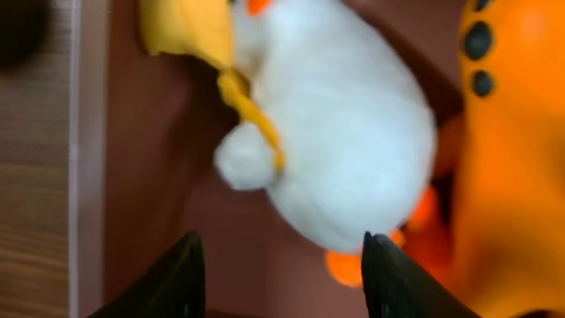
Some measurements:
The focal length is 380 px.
Please say if the orange toy at (558, 223) is on the left or right of the tool.
Answer: right
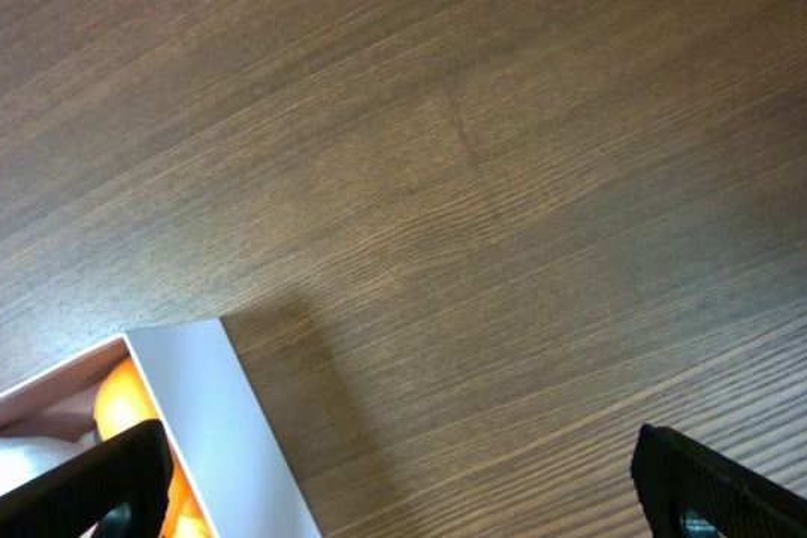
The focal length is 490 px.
Please say if the orange toy at (124, 408) is on the left or right of the tool.
Answer: left
